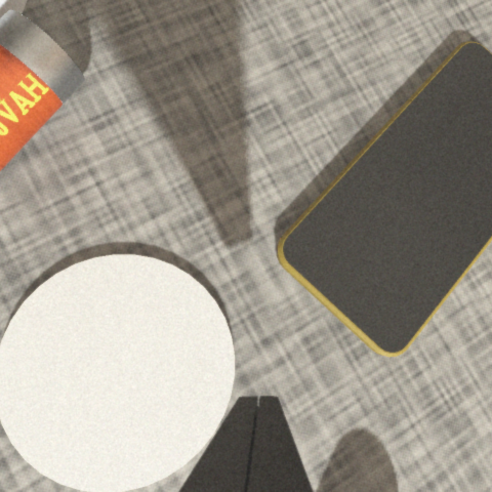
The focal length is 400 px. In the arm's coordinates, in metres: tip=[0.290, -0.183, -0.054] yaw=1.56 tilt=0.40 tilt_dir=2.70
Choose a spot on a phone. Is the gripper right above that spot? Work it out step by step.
Phone: pixel (423, 199)
Going straight down, the gripper lands at: (249, 380)
Gap right in the image ≈ 0.079 m
Gap up in the image ≈ 0.078 m
Image right, in the arm's axes = (cos(yaw), sin(yaw)) = (cos(1.56), sin(1.56)) = (0.011, 1.000)
Image up, in the arm's axes = (-sin(yaw), cos(yaw)) = (-1.000, 0.011)
Move = gap right · image right + gap up · image up = 0.079 · (0.011, 1.000) + 0.078 · (-1.000, 0.011) = (-0.077, 0.080) m
Goal = tip + move = (0.290, -0.183) + (-0.077, 0.080) = (0.213, -0.103) m
Length of the move = √((-0.077)² + 0.080²) = 0.111 m
Lined up (within 0.02 m)? 0.111 ≥ 0.02, so no
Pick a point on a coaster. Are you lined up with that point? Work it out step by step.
Coaster: pixel (114, 373)
Going straight down, the gripper lands at: (249, 380)
Gap right in the image ≈ -0.053 m
Gap up in the image ≈ 0.006 m
Image right, in the arm's axes = (cos(yaw), sin(yaw)) = (cos(1.56), sin(1.56)) = (0.011, 1.000)
Image up, in the arm's axes = (-sin(yaw), cos(yaw)) = (-1.000, 0.011)
Move = gap right · image right + gap up · image up = -0.053 · (0.011, 1.000) + 0.006 · (-1.000, 0.011) = (-0.007, -0.053) m
Goal = tip + move = (0.290, -0.183) + (-0.007, -0.053) = (0.283, -0.236) m
Length of the move = √((-0.007)² + (-0.053)²) = 0.053 m
Lined up (within 0.02 m)? 0.053 ≥ 0.02, so no
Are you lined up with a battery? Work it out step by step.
Battery: pixel (3, 96)
Going straight down, the gripper lands at: (249, 380)
Gap right in the image ≈ -0.088 m
Gap up in the image ≈ 0.106 m
Image right, in the arm's axes = (cos(yaw), sin(yaw)) = (cos(1.56), sin(1.56)) = (0.011, 1.000)
Image up, in the arm's axes = (-sin(yaw), cos(yaw)) = (-1.000, 0.011)
Move = gap right · image right + gap up · image up = -0.088 · (0.011, 1.000) + 0.106 · (-1.000, 0.011) = (-0.107, -0.087) m
Goal = tip + move = (0.290, -0.183) + (-0.107, -0.087) = (0.183, -0.270) m
Length of the move = √((-0.107)² + (-0.087)²) = 0.138 m
Lined up (within 0.02 m)? 0.138 ≥ 0.02, so no
